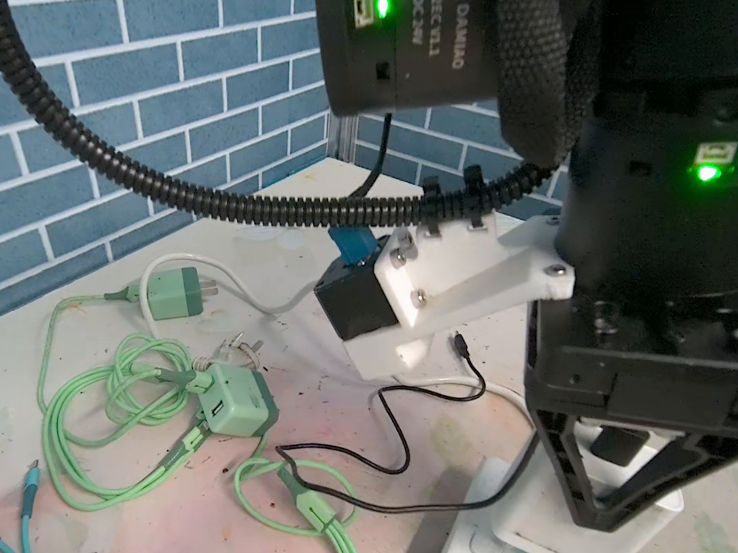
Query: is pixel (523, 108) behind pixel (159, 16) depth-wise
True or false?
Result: false
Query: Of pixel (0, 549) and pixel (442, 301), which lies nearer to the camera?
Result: pixel (442, 301)
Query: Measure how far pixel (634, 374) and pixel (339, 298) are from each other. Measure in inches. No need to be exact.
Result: 4 inches
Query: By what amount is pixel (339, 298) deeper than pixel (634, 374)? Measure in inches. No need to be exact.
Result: 2 inches
